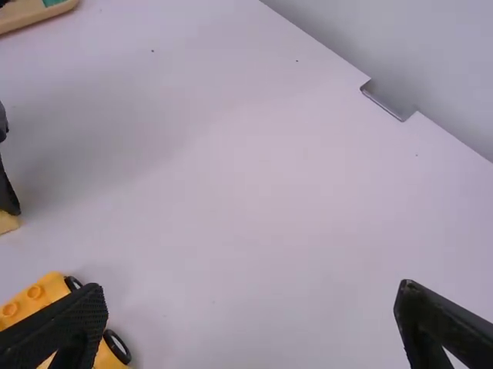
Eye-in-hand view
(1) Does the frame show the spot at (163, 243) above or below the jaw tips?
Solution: above
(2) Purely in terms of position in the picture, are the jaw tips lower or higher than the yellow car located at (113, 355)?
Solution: higher
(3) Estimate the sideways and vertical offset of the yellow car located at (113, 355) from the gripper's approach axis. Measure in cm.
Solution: left 8.5, down 10.4
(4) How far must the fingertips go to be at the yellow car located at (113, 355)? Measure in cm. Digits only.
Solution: 14.4
